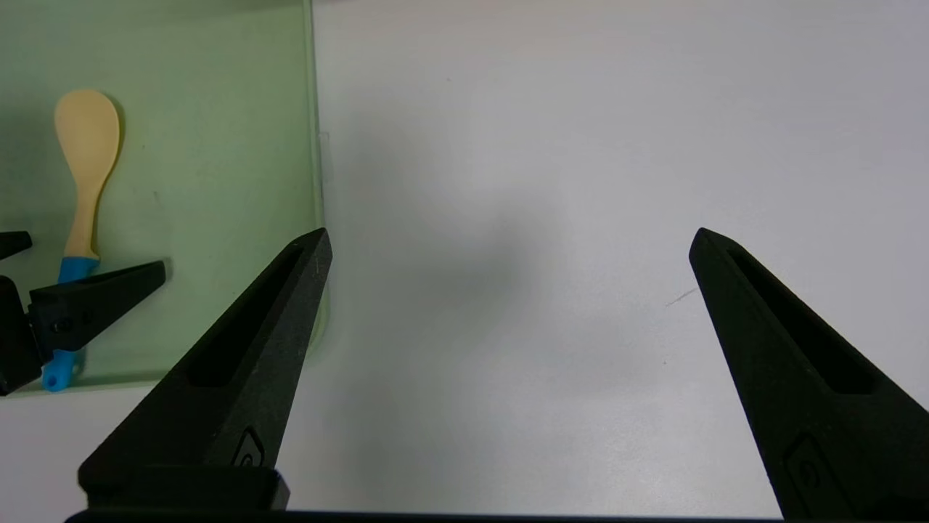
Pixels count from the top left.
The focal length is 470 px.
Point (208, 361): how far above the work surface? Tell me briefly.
It's 195 millimeters up.
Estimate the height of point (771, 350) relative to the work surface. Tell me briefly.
It's 180 millimeters up.
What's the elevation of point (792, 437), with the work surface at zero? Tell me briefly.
Its height is 185 millimeters.
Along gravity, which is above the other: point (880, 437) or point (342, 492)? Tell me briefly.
Point (880, 437) is higher.
